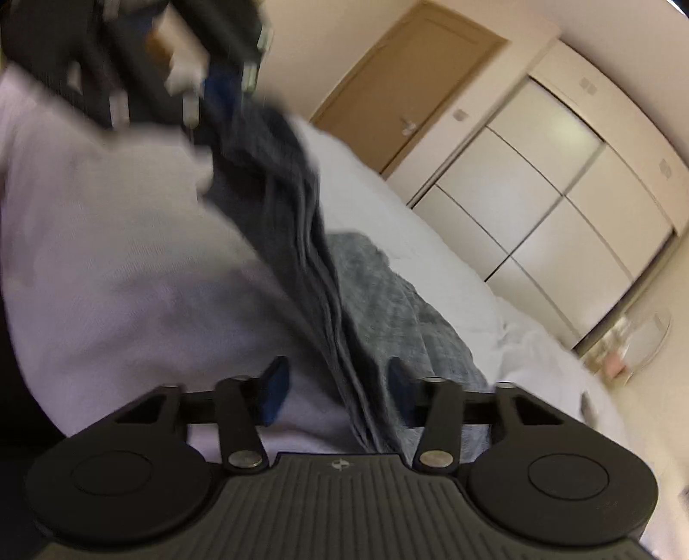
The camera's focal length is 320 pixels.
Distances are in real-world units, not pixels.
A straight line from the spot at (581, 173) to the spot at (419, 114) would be 129.3 cm long.
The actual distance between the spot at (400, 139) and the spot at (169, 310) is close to 243.2 cm.
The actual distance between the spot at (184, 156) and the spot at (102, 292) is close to 17.1 cm.
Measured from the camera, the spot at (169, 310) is 14.9 cm away.
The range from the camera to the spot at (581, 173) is 178.1 cm.
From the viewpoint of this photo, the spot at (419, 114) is 211.9 cm away.
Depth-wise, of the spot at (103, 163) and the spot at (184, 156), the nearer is the spot at (103, 163).
